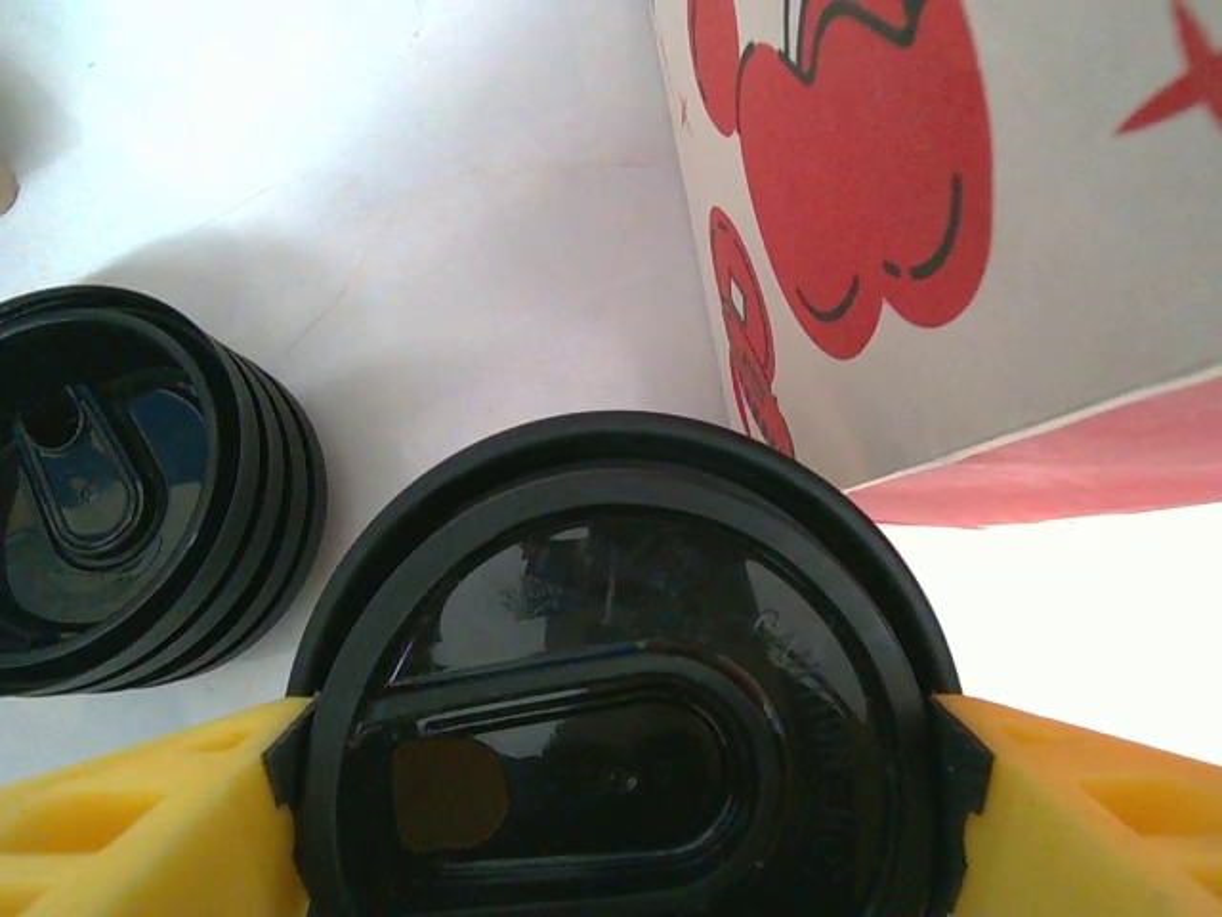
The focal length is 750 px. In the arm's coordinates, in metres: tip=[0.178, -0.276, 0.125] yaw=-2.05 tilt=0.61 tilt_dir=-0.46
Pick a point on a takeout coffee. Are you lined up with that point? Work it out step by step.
Takeout coffee: pixel (615, 633)
Going straight down, the gripper lands at: (624, 736)
Gap right in the image ≈ -0.001 m
Gap up in the image ≈ 0.013 m
Image right, in the arm's axes = (cos(yaw), sin(yaw)) = (cos(-2.05), sin(-2.05)) = (-0.461, -0.887)
Image up, in the arm's axes = (-sin(yaw), cos(yaw)) = (0.887, -0.461)
Move = gap right * image right + gap up * image up = -0.001 * (-0.461, -0.887) + 0.013 * (0.887, -0.461) = (0.012, -0.005) m
Target = tip + move = (0.178, -0.276) + (0.012, -0.005) = (0.190, -0.281) m
Length of the move = sqrt(0.012^2 + (-0.005)^2) = 0.013 m
Lined up (within 0.02 m)? 0.013 < 0.02, so yes
